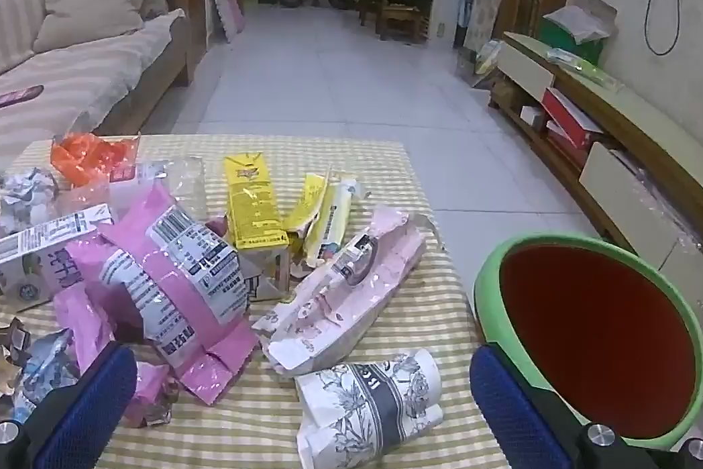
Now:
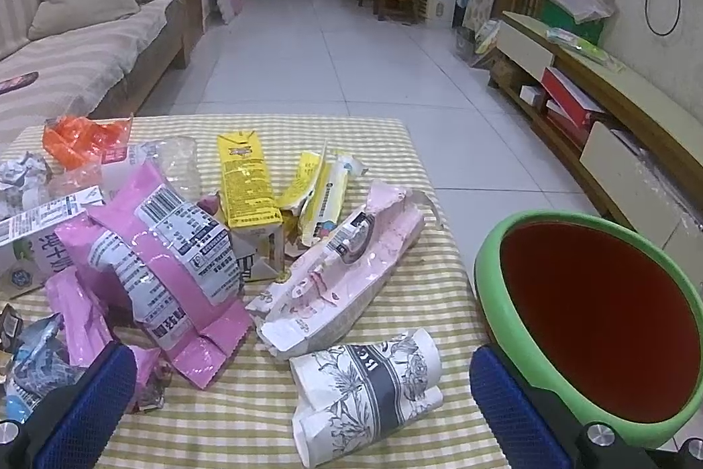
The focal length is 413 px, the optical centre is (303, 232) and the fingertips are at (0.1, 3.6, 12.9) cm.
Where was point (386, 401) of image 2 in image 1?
[388, 418]
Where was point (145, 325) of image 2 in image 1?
[155, 343]
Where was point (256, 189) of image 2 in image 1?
[263, 211]
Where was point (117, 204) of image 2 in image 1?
[127, 223]
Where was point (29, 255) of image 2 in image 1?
[37, 270]
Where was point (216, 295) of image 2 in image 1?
[224, 315]
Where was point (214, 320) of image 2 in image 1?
[221, 338]
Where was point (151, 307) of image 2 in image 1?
[161, 325]
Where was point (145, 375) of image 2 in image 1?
[153, 391]
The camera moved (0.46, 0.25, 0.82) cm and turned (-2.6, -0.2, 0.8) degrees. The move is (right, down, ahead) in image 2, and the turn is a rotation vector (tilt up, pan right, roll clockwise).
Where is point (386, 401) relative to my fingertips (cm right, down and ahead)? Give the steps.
Same point in image 1: (388, 418)
Lens distortion: too large to triangulate
Depth: about 19.1 cm
Right of the camera: about 4.1 cm
Down from the camera: about 8.4 cm
Offset = (right, down, depth) - fingertips = (4.1, 8.4, 19.1) - (0.1, 3.6, 12.9) = (4.0, 4.8, 6.2) cm
Would the fingertips close on that exact spot? no
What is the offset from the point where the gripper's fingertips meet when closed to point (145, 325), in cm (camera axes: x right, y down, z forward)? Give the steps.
Same point in image 1: (155, 343)
Lens distortion: small
Corrected for the turn = (155, 343) rotated by (2.6, 0.2, -0.8) degrees = (160, 325)
Disparity in x = 160 - 145 = 15 px
Pixels from centre = 160 - 303 = -143 px
Depth = (focal length * move right - pixels from centre * move ahead) / disparity = (413 * 0.46 - (-143) * 0.82) / 15 = (189.98 - (-117.26)) / 15 = 307.24 / 15 = 20.5 cm
Right of the camera: about -8.4 cm
Down from the camera: about 5.0 cm
Offset = (right, down, depth) - fingertips = (-8.4, 5.0, 20.5) - (0.1, 3.6, 12.9) = (-8.5, 1.4, 7.6) cm
Would the fingertips close on that exact spot? no
